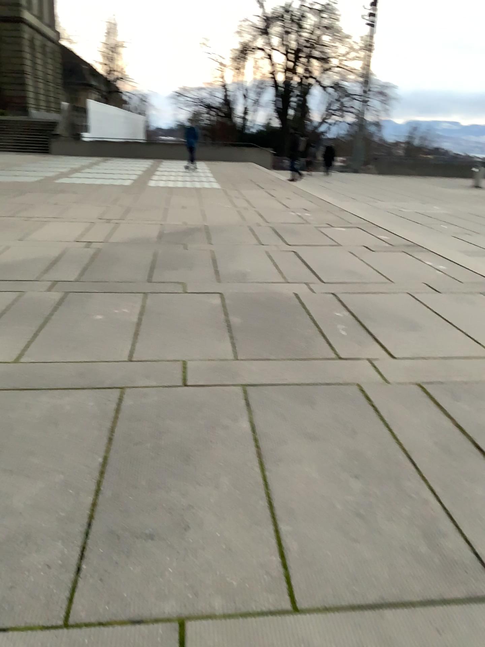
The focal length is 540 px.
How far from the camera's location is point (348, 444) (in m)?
2.75

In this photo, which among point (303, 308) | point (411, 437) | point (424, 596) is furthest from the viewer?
point (303, 308)

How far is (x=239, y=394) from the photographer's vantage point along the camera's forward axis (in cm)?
327

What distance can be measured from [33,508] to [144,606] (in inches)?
28.4

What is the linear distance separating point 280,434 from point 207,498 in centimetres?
65

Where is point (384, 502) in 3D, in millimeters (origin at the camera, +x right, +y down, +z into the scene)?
(618, 809, 2324)

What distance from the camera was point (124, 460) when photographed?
100 inches

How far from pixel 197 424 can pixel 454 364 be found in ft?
6.48

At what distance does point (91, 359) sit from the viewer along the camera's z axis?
144 inches

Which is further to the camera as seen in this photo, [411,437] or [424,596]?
[411,437]

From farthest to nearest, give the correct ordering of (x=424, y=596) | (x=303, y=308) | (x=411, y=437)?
(x=303, y=308) > (x=411, y=437) > (x=424, y=596)

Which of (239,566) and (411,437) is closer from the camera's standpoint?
(239,566)

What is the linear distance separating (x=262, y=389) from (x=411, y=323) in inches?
71.6

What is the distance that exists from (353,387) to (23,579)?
7.17 feet

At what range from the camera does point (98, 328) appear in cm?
420

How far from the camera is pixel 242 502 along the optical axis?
2.28 m

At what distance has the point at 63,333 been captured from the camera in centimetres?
408

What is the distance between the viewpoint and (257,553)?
6.59 ft

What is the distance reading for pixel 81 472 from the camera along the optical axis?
244cm

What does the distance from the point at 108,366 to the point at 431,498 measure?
215cm

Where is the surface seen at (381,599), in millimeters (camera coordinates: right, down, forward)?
(478, 964, 1828)

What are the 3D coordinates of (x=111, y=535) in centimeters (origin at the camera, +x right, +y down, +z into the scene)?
(-50, 85, 207)
